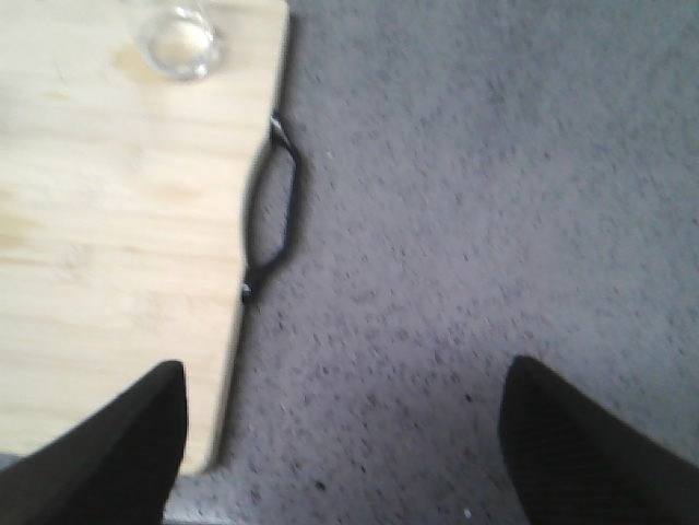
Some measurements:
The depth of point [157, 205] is 28.0cm.
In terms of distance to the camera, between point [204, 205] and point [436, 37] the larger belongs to point [436, 37].
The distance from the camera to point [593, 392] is 26.8cm.
